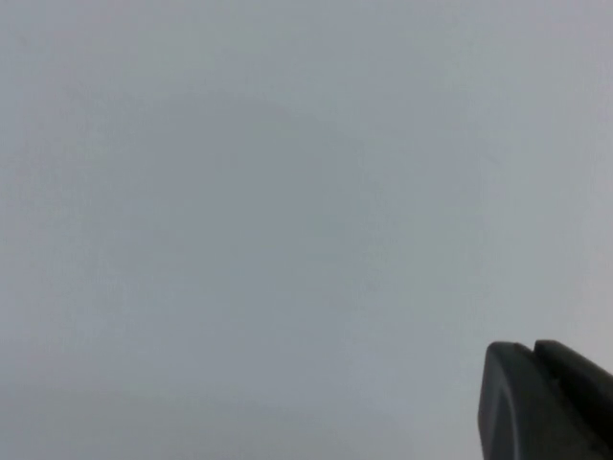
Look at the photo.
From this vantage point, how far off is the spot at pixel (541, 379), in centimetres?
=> 9.6 cm
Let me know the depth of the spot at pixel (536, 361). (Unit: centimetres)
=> 10.3 cm
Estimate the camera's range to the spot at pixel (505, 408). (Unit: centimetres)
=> 10.0 cm
